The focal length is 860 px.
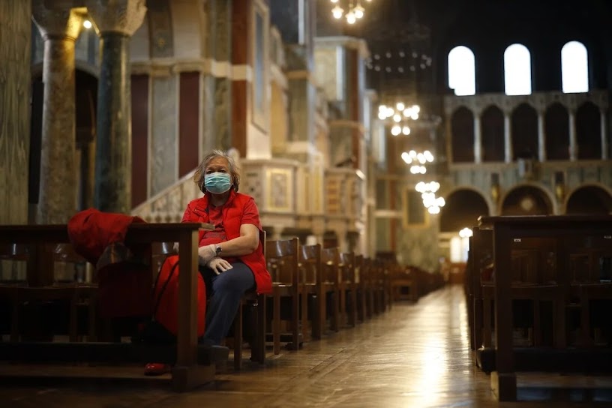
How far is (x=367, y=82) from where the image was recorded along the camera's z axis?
36406 mm

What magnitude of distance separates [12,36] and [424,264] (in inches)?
1283

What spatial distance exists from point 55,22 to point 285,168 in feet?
18.8

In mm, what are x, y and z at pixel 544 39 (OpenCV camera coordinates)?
(10643, -7335, 38375)

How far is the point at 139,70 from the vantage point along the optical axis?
1670 cm

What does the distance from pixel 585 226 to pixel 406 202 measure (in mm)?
34037

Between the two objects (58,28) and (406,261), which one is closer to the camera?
(58,28)

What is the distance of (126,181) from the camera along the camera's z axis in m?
11.2

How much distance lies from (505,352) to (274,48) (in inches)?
675

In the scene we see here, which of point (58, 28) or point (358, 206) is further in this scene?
point (358, 206)

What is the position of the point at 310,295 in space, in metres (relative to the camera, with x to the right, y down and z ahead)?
(0.04, 0.97, 9.12)

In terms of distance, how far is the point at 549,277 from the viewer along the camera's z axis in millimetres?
8281

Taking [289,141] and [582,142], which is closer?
[289,141]

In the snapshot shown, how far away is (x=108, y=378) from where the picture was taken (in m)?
5.20

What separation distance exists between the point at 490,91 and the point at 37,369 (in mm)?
34837

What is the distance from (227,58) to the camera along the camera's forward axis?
17016mm

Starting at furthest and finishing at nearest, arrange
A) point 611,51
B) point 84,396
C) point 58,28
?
point 611,51, point 58,28, point 84,396

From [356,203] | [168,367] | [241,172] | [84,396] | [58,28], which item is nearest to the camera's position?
[84,396]

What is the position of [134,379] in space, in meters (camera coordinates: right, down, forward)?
(-1.03, 1.05, 5.18)

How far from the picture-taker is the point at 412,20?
37.5 m

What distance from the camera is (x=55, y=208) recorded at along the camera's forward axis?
11727 mm

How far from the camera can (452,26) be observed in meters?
39.3

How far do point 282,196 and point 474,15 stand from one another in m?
25.6
